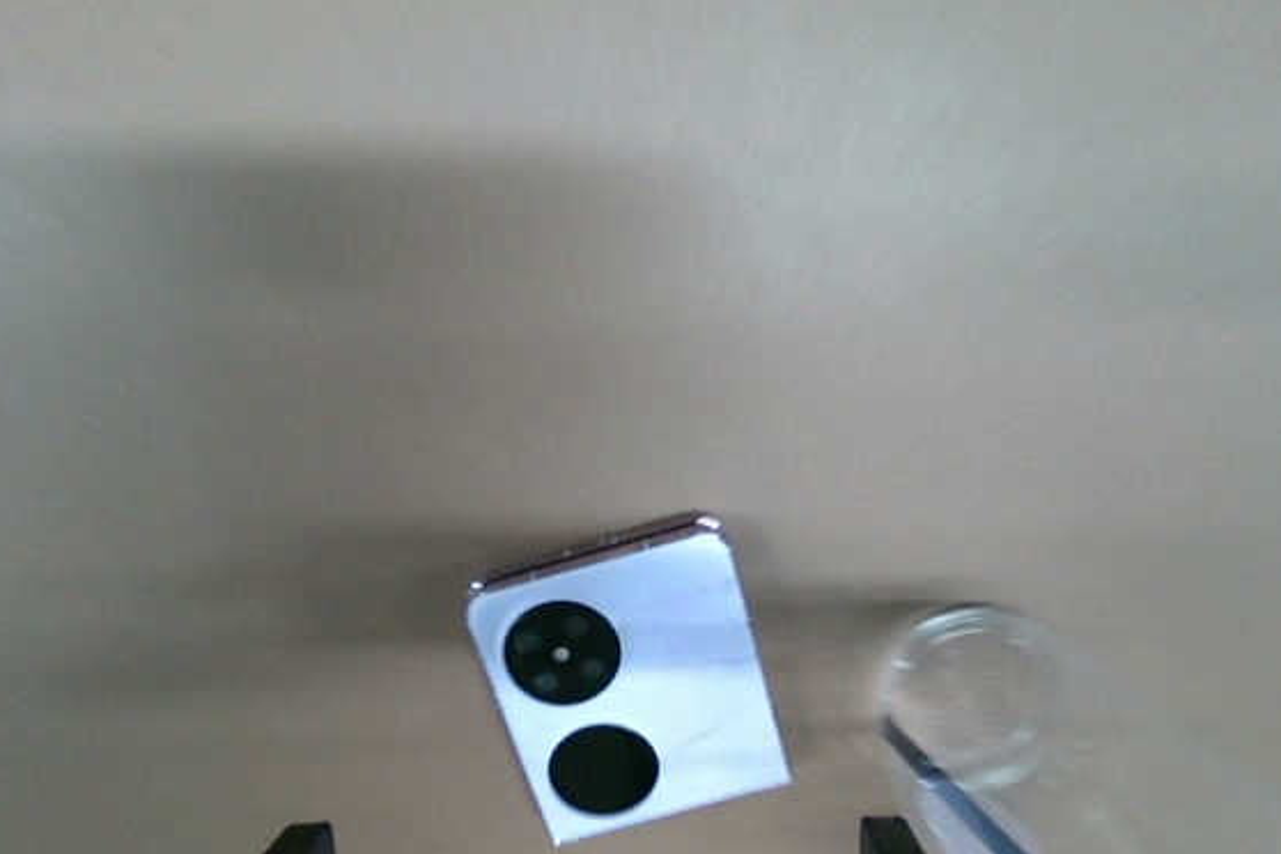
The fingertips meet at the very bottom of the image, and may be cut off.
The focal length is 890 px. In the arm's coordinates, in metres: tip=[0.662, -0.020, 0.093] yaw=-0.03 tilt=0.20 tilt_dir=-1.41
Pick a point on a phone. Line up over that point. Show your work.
Phone: pixel (618, 650)
Going straight down, the gripper lands at: (602, 629)
Offset right in the picture ≈ 0.004 m
Offset up in the picture ≈ -0.007 m
Picture right, in the arm's axes = (cos(yaw), sin(yaw)) = (cos(-0.03), sin(-0.03)) = (1.000, -0.030)
Picture up, in the arm's axes = (-sin(yaw), cos(yaw)) = (0.030, 1.000)
Move = offset right × picture right + offset up × picture up = 0.004 × (1.000, -0.030) + (-0.007) × (0.030, 1.000) = (0.004, -0.007) m
Target = tip + move = (0.662, -0.020) + (0.004, -0.007) = (0.666, -0.027) m
Distance to move = √(0.004² + (-0.007)²) = 0.008 m
Lined up before moving (within 0.02 m)? 0.008 < 0.02, so yes
